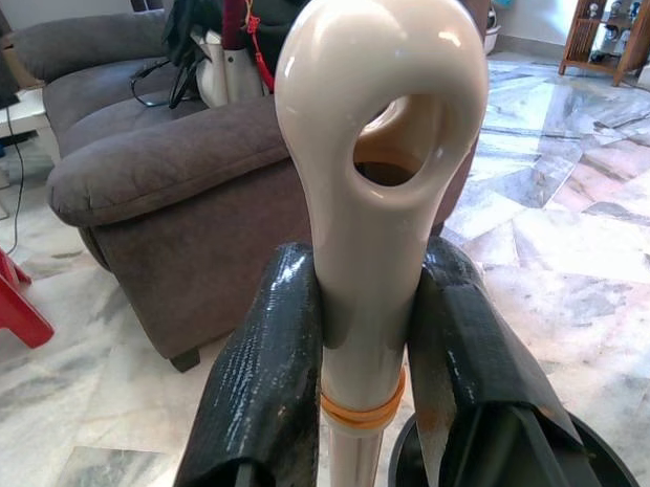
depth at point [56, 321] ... 44.5 inches
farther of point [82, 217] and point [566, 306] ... point [566, 306]
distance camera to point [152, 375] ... 38.0 inches
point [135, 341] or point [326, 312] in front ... point [326, 312]
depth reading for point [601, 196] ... 53.6 inches
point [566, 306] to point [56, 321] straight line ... 51.2 inches
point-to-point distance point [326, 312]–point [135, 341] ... 43.0 inches
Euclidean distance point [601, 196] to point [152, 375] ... 55.8 inches
